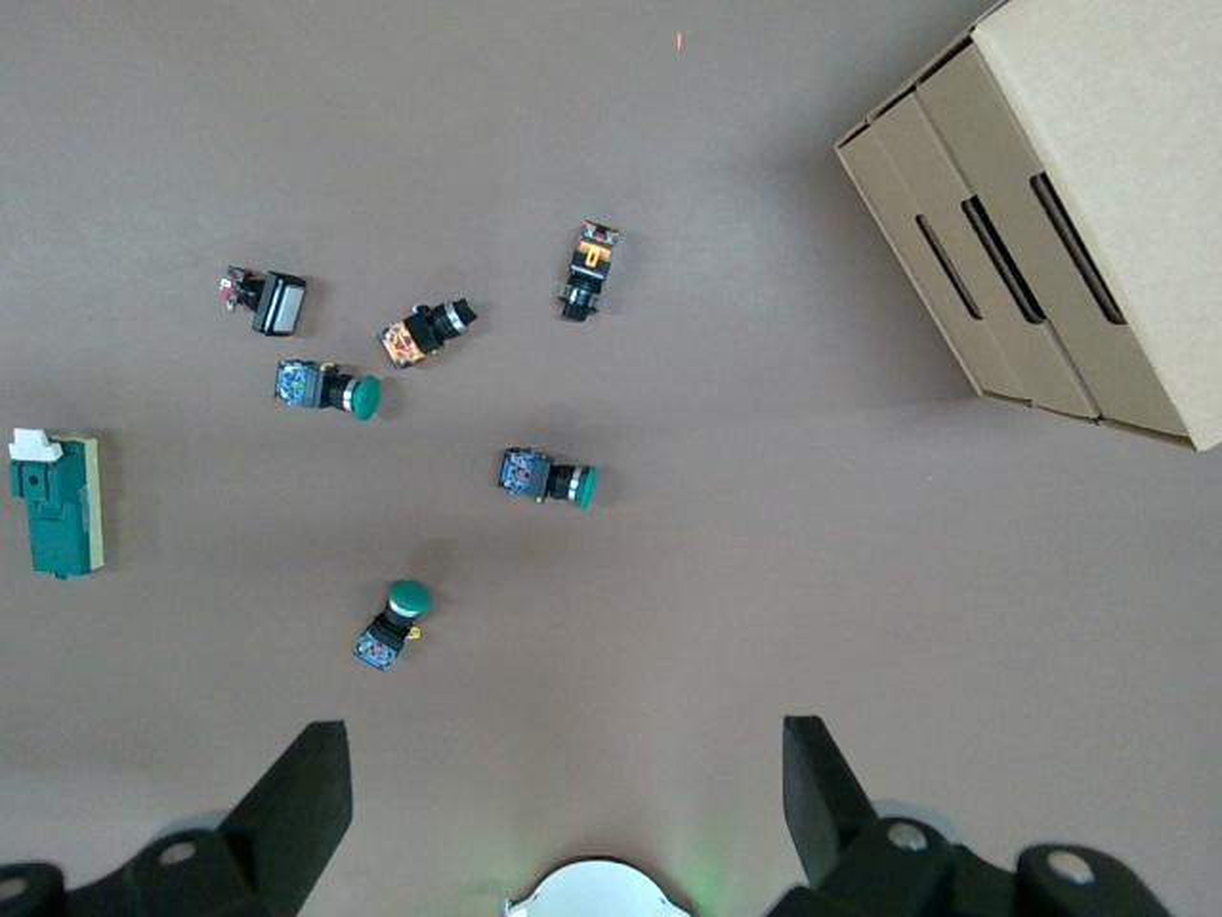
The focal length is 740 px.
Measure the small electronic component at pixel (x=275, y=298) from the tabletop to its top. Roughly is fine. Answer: About 3cm.
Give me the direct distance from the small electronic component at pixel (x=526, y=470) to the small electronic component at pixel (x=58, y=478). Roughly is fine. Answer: About 39cm.
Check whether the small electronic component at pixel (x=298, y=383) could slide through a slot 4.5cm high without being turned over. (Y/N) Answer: Y.
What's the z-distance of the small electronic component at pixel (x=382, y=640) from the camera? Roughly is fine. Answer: About 65cm.
